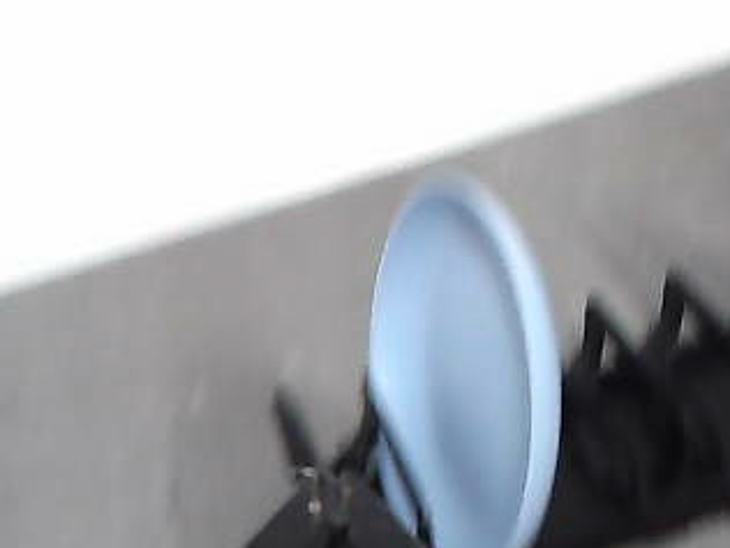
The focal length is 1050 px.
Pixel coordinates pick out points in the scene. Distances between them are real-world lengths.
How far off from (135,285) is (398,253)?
0.928 ft

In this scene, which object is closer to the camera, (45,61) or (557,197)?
(45,61)

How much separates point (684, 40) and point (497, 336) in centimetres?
45.5

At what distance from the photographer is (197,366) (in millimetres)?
698

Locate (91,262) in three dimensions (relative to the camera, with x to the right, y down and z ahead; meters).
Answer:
(-0.213, -0.009, 0.809)

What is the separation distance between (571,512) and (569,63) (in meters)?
0.41

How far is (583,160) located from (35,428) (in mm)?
443

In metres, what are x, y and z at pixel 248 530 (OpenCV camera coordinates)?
(-0.066, 0.145, 0.588)

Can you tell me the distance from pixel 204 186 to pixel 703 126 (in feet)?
1.26

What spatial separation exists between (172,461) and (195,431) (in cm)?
2.6

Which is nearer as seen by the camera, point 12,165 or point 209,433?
point 209,433

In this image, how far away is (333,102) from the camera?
0.80m

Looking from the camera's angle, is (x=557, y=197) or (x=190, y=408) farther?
(x=557, y=197)

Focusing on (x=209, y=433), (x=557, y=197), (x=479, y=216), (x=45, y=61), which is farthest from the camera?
(x=557, y=197)

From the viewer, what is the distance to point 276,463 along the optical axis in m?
0.62

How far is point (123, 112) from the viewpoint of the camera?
2.474 feet

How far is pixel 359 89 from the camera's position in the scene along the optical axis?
79.9 cm

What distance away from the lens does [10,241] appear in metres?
0.79

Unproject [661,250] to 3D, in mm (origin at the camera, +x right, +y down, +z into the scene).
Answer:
(201, -15, 718)

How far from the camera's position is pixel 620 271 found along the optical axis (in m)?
0.71

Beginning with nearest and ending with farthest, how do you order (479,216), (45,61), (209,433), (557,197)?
1. (479,216)
2. (209,433)
3. (45,61)
4. (557,197)

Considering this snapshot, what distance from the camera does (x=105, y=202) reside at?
79.0cm

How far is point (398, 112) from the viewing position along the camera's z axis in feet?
2.69
